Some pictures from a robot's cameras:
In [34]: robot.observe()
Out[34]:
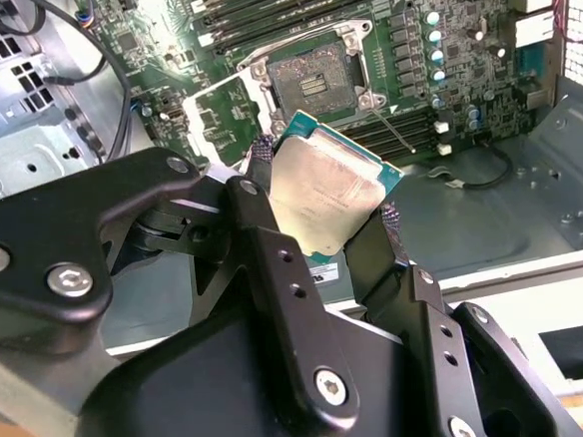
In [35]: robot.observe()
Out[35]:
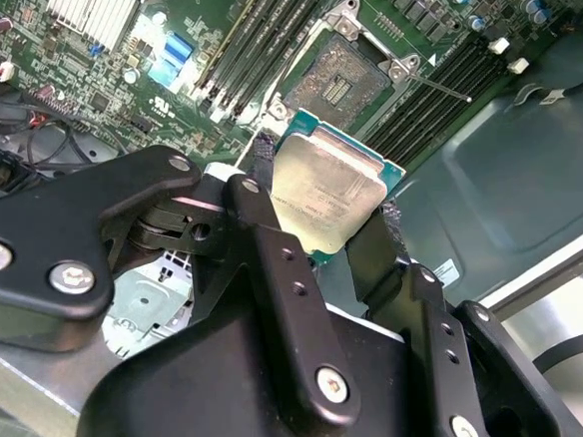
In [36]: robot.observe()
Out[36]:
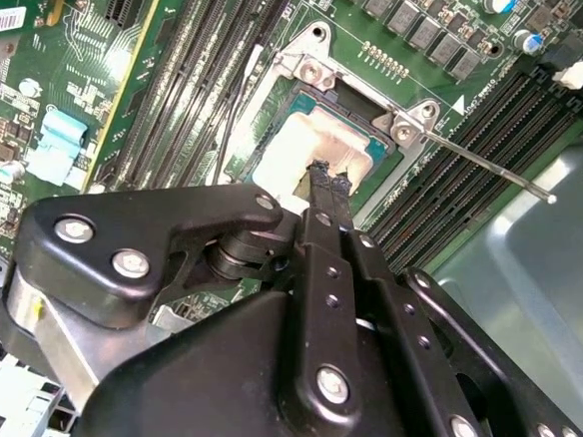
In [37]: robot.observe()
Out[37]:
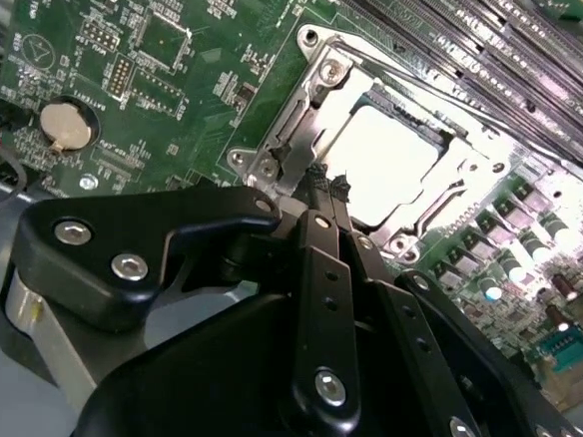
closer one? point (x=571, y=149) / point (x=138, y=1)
point (x=138, y=1)
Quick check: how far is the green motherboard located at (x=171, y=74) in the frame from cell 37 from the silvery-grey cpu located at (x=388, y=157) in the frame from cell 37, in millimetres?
90
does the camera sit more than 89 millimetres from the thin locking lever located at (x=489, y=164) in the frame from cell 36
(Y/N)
Y
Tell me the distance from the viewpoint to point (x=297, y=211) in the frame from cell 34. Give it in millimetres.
149
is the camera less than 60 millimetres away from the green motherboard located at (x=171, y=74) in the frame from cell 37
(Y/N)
N
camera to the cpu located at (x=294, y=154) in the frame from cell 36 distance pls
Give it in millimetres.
171
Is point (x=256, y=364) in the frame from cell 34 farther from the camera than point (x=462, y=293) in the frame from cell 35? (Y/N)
N
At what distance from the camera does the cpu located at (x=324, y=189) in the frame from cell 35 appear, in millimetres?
144
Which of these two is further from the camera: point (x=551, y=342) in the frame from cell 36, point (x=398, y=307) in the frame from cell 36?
point (x=551, y=342) in the frame from cell 36
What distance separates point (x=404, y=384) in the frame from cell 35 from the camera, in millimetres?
81
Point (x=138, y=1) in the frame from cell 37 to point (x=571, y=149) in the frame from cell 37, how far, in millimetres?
174
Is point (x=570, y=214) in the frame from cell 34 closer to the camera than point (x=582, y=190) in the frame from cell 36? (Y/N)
N
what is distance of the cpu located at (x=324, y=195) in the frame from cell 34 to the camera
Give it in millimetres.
145
